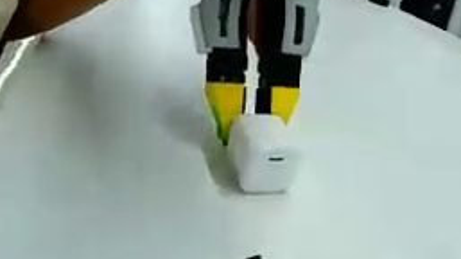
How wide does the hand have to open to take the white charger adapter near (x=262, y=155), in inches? 1.7 inches wide.
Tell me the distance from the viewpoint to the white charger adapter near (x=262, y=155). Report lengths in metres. Around 0.211 metres.
